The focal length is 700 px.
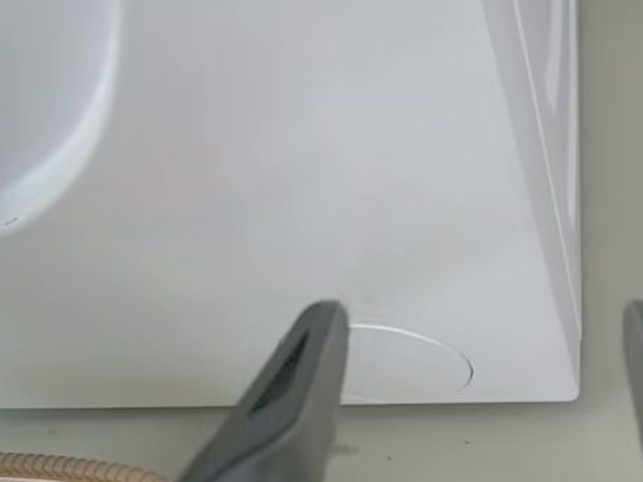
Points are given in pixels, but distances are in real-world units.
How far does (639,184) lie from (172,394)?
38.2cm

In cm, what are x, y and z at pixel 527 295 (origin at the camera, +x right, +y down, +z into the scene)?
(9.6, 2.5, 32.1)

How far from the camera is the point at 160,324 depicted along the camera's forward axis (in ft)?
1.344

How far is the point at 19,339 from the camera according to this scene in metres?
0.461

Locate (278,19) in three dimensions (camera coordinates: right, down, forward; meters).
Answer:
(-0.012, -0.066, 0.221)

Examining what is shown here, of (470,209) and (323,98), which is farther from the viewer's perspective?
(470,209)

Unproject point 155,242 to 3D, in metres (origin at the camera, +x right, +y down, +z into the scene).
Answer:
(-0.073, 0.001, 0.339)

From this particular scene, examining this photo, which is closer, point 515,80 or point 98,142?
point 515,80

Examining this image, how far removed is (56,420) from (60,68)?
385mm

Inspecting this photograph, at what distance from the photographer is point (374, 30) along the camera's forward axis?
0.710 ft

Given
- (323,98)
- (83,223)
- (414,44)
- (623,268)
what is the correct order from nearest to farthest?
(414,44), (323,98), (83,223), (623,268)

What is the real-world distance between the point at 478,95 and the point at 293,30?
2.40 inches

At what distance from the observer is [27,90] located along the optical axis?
30.2 cm

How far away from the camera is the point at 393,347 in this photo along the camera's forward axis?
0.386 metres

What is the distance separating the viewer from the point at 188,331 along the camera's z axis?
0.413 m

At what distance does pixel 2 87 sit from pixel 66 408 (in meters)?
0.355

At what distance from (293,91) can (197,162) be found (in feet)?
0.194

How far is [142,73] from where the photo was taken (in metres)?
0.252

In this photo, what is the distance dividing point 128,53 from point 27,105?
8.3 cm

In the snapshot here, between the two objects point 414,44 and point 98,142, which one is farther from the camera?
point 98,142

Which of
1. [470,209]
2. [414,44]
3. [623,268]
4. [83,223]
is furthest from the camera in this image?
[623,268]

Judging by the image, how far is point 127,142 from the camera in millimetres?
283

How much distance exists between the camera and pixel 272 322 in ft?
1.261
